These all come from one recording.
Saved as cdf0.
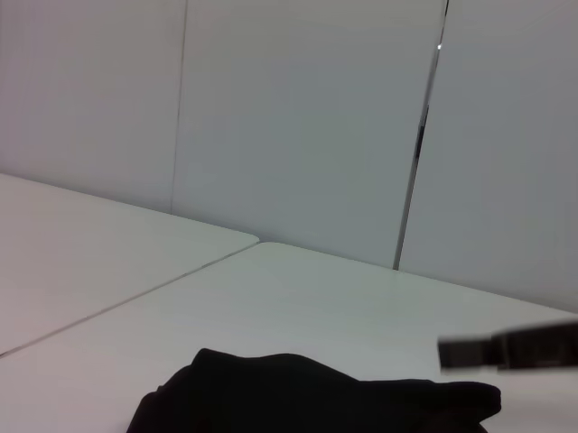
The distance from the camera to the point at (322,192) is 81.3cm.
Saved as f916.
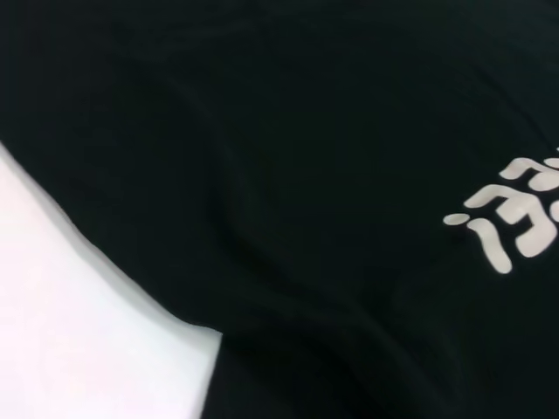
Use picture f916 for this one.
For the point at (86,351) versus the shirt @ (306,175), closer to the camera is the point at (86,351).
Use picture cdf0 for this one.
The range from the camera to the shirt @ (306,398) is 38.8cm.
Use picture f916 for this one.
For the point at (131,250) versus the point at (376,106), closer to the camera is the point at (131,250).
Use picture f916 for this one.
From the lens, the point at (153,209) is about 29.6cm away.
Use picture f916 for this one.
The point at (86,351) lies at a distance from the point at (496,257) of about 21.5cm.
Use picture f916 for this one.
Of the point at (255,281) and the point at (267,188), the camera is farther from the point at (267,188).
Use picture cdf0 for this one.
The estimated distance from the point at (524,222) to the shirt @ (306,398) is 45.0cm.
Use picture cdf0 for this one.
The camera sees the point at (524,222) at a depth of 70.8cm.
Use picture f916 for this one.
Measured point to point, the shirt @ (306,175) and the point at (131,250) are 11.5cm apart.
